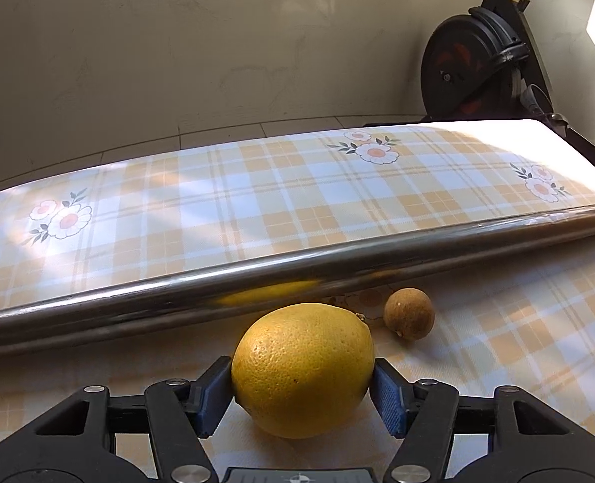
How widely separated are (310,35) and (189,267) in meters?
1.19

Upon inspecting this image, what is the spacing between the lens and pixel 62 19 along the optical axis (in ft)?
2.79

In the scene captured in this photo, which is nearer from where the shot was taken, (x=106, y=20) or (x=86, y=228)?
(x=86, y=228)

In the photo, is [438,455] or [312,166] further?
[312,166]

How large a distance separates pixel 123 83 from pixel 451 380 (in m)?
1.28

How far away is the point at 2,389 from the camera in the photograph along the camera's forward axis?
153mm

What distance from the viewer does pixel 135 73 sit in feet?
3.51

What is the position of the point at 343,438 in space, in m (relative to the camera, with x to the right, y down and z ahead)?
(0.022, 0.091, 0.156)

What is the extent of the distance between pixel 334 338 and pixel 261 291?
0.230 ft

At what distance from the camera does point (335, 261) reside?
0.645 feet

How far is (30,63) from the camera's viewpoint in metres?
0.90

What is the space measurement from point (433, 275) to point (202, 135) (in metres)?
1.22

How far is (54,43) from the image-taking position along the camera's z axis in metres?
0.89

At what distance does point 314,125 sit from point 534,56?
83.7cm

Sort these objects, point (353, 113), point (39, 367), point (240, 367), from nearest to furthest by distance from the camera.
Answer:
1. point (240, 367)
2. point (39, 367)
3. point (353, 113)

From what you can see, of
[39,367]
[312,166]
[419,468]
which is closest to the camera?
[419,468]

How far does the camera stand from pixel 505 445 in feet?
0.19

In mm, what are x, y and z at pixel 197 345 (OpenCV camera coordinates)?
(-53, 54, 187)

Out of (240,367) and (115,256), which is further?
(115,256)

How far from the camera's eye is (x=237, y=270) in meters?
0.19

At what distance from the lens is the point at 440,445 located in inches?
2.50

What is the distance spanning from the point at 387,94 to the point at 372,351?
144.5cm

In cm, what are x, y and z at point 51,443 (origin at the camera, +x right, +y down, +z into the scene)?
(-5.2, 4.1, 5.7)
